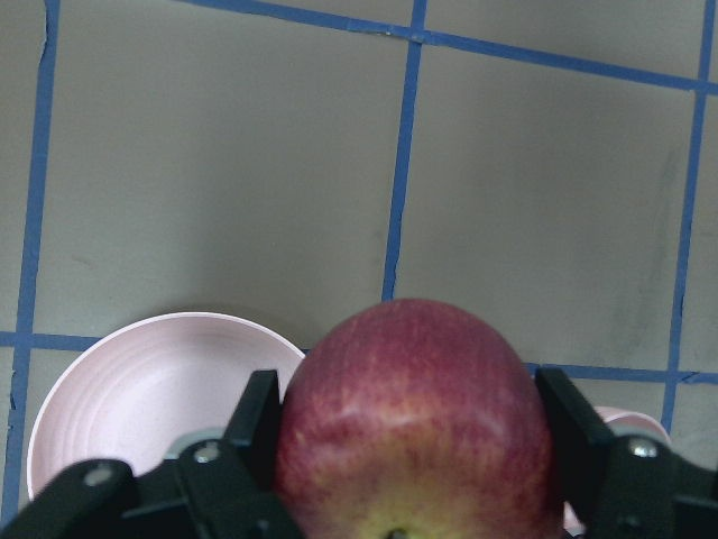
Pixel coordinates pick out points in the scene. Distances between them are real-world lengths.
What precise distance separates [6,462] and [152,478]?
1.042 ft

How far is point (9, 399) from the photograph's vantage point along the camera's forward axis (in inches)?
13.51

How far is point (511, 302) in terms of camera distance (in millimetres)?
401

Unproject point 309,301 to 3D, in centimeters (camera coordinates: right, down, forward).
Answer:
(-4.2, 2.4, 37.5)

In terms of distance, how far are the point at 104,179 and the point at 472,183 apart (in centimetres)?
25.7

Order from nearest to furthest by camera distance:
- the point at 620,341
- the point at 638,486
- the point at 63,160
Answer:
the point at 638,486
the point at 63,160
the point at 620,341

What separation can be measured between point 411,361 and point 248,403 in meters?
0.041

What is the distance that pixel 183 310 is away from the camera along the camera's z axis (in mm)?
360

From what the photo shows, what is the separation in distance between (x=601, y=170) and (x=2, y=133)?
42.4 cm

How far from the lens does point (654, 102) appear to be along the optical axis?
415 millimetres

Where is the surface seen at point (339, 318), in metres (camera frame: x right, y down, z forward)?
(-0.021, 0.037, 0.379)

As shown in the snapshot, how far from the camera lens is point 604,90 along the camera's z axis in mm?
407

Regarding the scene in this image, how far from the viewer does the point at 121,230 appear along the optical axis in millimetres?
351

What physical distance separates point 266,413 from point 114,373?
26.0 centimetres

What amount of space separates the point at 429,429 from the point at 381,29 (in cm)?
33.1

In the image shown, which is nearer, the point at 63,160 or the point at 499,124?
the point at 63,160

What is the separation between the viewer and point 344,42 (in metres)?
0.371

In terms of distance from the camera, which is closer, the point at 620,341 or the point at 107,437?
the point at 107,437

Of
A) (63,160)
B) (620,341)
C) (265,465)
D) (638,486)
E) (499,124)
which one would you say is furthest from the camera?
(620,341)

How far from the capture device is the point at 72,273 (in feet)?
1.138

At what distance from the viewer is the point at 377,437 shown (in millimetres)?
115

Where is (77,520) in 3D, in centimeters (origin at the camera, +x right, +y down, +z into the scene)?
(-5.0, 4.4, 9.1)

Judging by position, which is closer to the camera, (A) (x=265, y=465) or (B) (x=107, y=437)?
(A) (x=265, y=465)
